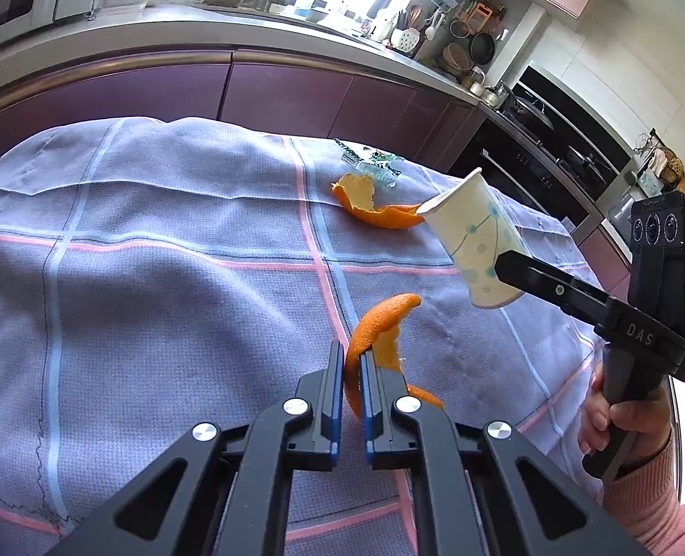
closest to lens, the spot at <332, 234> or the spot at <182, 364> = the spot at <182, 364>
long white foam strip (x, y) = can't see any long white foam strip
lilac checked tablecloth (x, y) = <154, 260>
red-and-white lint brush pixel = not in the image
